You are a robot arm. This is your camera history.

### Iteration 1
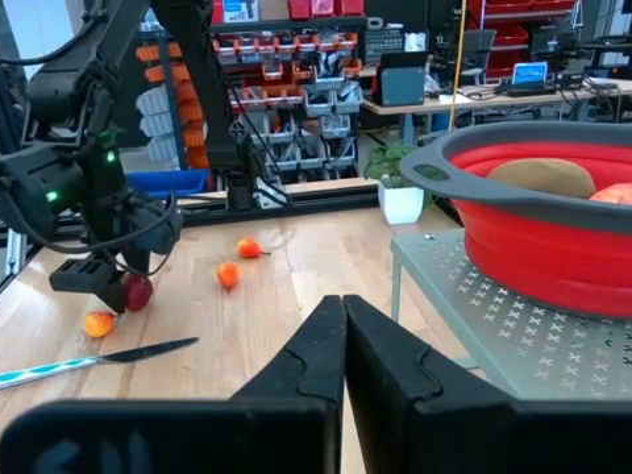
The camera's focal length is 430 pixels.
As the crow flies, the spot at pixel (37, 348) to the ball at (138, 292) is 128 mm.

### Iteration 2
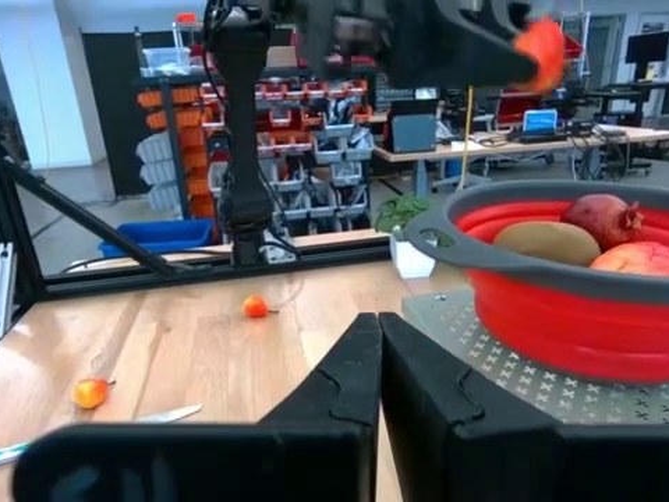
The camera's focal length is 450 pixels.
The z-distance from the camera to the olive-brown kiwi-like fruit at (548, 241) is 305 mm.

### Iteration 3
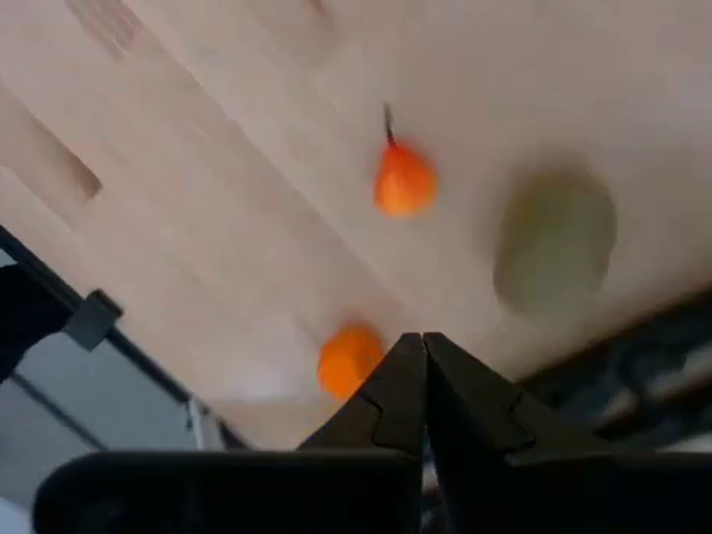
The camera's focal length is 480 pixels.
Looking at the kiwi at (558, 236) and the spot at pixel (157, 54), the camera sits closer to the kiwi at (558, 236).

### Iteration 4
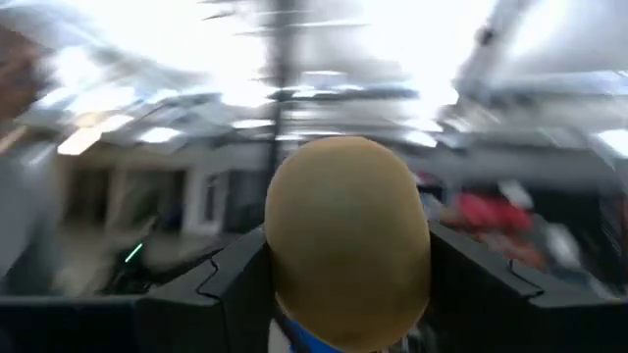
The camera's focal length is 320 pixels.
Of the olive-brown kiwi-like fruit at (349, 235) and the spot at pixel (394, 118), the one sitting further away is the spot at pixel (394, 118).
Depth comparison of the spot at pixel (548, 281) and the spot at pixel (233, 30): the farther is the spot at pixel (233, 30).
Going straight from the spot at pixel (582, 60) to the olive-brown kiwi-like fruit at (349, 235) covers 3836 mm.
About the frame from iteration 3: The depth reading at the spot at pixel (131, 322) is 353 mm.
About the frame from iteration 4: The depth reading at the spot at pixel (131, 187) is 4101 mm.
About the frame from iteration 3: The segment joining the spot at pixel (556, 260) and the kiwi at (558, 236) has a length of 10 mm.
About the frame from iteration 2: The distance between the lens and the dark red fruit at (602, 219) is 318 mm.
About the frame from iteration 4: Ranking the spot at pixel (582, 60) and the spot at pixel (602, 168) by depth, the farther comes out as the spot at pixel (602, 168).
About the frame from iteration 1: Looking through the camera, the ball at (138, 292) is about 534 mm away.
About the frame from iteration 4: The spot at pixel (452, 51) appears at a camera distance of 2976 mm.
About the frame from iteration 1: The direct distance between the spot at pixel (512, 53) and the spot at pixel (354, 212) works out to 4394 mm.
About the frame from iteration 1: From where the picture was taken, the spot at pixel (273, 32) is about 2240 mm away.
